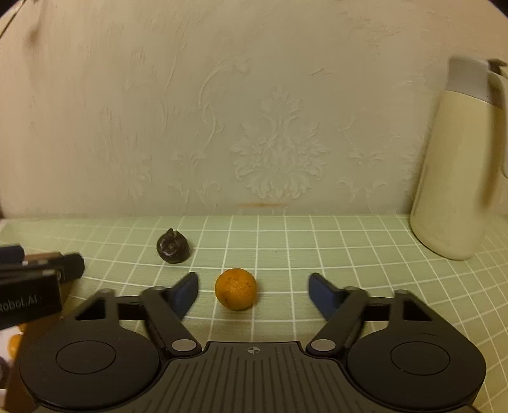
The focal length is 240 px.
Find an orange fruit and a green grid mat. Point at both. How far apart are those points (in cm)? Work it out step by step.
Orange fruit: at (236, 288), depth: about 20.1 cm
Green grid mat: at (317, 241), depth: about 29.6 cm
Gap across the image: about 10.2 cm
Depth gap = 29.6 - 20.1 = 9.5 cm
Distance = sqrt(gap across the image^2 + depth gap^2) = sqrt(10.2^2 + 9.5^2) = 13.9 cm
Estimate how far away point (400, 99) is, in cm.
26.6
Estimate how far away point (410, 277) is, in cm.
23.1
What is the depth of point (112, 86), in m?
0.268
